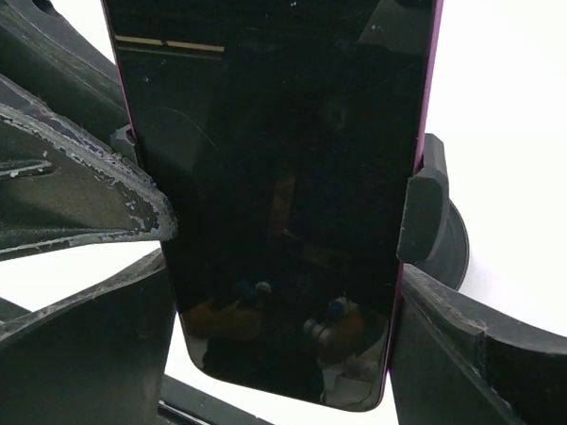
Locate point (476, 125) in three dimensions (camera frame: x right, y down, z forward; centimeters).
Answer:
(14.1, -6.3, 29.4)

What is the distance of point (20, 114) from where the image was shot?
0.322ft

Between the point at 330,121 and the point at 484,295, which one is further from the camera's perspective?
the point at 484,295

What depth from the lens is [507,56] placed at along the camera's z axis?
0.295 m

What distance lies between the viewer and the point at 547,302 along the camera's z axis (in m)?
0.267

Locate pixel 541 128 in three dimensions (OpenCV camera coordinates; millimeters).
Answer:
(182, -59, 282)

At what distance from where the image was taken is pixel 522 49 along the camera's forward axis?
0.961 ft

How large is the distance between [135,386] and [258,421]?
0.233m

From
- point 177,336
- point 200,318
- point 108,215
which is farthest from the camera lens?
point 177,336

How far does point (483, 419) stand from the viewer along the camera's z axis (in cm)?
7.1

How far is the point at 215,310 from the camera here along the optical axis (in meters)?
0.126

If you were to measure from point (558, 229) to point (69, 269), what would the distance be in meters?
0.394

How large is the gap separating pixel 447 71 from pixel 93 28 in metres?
0.334

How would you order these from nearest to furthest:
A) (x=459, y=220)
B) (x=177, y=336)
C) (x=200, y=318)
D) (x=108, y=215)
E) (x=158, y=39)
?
(x=158, y=39) < (x=108, y=215) < (x=200, y=318) < (x=459, y=220) < (x=177, y=336)

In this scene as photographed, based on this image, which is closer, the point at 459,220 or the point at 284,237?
the point at 284,237

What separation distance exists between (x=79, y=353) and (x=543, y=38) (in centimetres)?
34.8

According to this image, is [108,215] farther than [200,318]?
No

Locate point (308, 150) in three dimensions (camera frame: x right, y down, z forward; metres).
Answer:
(0.006, -0.014, 0.093)

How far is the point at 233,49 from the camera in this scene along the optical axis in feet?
0.279

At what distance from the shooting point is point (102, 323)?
0.086m

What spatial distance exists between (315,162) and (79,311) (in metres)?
0.061

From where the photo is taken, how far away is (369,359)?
0.399 feet
